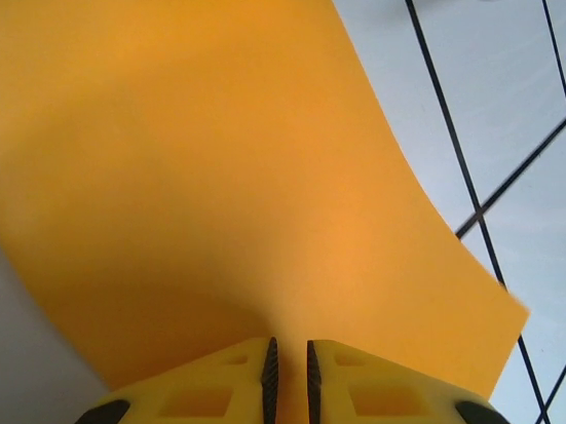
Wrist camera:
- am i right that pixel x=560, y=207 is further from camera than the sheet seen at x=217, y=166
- Yep.
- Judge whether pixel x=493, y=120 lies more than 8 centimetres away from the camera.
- Yep.
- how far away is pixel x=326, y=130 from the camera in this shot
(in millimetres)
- About 107 millimetres from the camera.
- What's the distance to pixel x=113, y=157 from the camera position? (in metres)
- Depth: 0.077 metres.
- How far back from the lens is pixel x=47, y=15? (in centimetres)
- Its depth is about 7.2 centimetres.
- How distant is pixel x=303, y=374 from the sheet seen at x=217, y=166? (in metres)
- The distance is about 0.055 metres.
